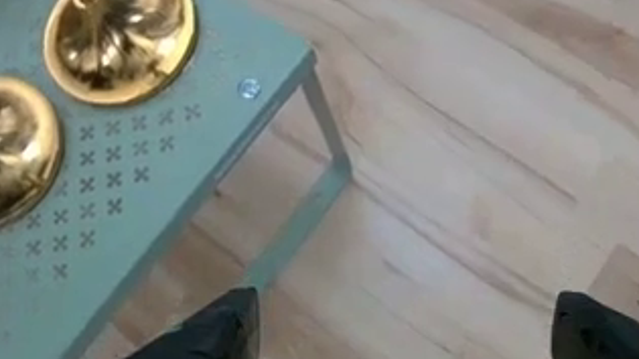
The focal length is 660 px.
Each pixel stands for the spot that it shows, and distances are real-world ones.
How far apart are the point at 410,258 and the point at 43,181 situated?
0.691ft

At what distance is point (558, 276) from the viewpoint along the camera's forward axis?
1.218ft

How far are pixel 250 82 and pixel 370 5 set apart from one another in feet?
0.677

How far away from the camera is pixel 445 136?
409 mm

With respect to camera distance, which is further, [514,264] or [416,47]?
[416,47]

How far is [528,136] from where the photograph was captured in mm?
400

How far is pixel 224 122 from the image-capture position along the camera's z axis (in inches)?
10.39

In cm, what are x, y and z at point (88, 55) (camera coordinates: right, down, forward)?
(-9.5, -5.0, 27.5)

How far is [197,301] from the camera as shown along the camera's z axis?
0.403m

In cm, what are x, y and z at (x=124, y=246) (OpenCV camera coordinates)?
(-7.5, 2.6, 25.4)

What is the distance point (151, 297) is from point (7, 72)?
171 millimetres

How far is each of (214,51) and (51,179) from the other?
0.083 metres

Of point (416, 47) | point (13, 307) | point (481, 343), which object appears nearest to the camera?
point (13, 307)

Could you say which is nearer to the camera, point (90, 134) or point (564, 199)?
point (90, 134)

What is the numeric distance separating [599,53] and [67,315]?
341 mm

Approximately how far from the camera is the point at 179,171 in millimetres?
260

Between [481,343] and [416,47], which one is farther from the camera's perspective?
[416,47]

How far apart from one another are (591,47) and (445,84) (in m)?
0.095

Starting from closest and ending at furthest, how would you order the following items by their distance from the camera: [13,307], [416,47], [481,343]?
[13,307], [481,343], [416,47]

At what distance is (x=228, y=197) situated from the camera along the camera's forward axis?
0.421 metres

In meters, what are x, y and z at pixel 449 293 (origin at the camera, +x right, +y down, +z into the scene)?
(0.076, 0.067, 0.379)

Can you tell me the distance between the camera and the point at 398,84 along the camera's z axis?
42.6 cm

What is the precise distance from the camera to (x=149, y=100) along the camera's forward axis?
0.896ft
